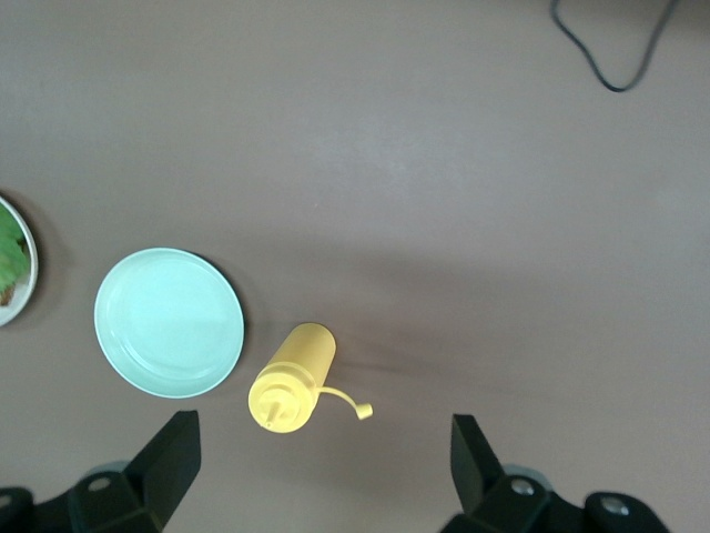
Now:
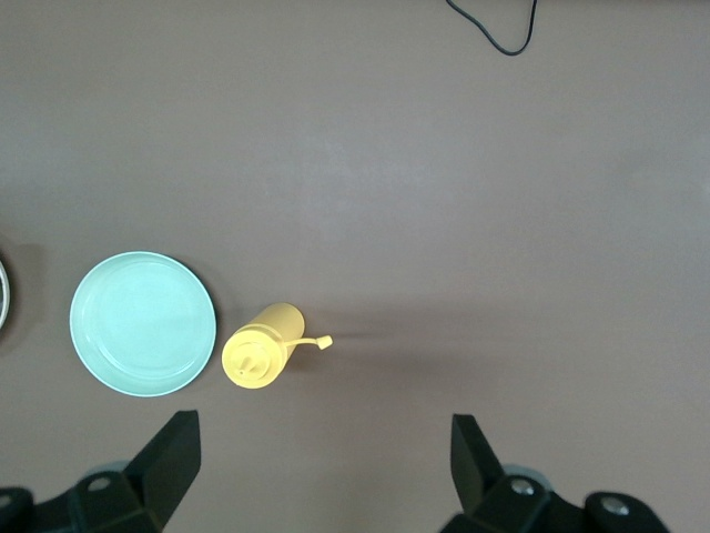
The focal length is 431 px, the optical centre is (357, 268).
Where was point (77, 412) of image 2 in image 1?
[93, 398]
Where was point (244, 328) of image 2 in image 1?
[275, 365]
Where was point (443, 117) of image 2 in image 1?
[523, 149]
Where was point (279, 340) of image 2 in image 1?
[310, 384]
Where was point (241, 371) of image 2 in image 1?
[268, 417]
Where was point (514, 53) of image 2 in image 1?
[618, 90]
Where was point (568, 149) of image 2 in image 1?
[658, 205]
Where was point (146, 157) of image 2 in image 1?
[192, 147]
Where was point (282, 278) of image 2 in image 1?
[319, 298]
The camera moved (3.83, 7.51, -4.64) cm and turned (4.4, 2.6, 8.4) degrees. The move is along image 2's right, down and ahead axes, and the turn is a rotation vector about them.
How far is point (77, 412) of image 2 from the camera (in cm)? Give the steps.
Match in image 1: (93, 398)
Lens distortion: small
Without the rotation = (93, 398) rotated by (-4.4, -2.6, -8.4) degrees = (83, 481)
Parallax in y = 481 - 412 = 69 px
Pixels from centre = 481 - 268 = 213 px
Depth = (focal length * move down - pixels from centre * move ahead) / parallax = (431 * 7.51 - 213 * (-4.64)) / 69 = (3236.81 - (-988.32)) / 69 = 4225.13 / 69 = 61.2 cm
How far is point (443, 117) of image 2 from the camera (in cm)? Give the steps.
Match in image 1: (523, 149)
Lens distortion: small
Without the rotation = (523, 149) rotated by (-4.4, -2.6, -8.4) degrees = (482, 165)
Parallax in y = 165 - 117 = 48 px
Pixels from centre = 165 - 268 = -103 px
Depth = (focal length * move down - pixels from centre * move ahead) / parallax = (431 * 7.51 - (-103) * (-4.64)) / 48 = (3236.81 - 477.92) / 48 = 2758.89 / 48 = 57.5 cm
